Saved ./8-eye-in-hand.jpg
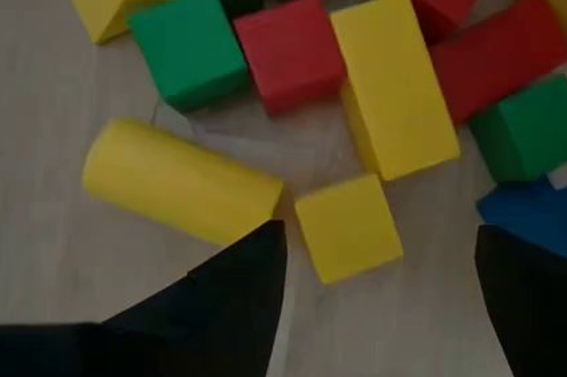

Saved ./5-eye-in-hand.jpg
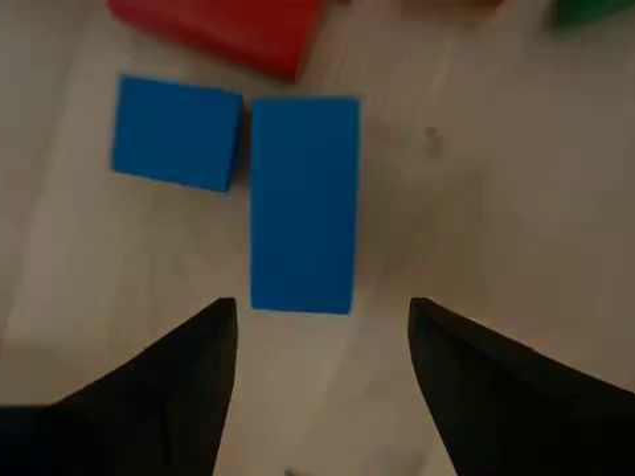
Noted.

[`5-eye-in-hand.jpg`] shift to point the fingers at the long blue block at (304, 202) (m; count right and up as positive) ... (-0.01, +0.03)
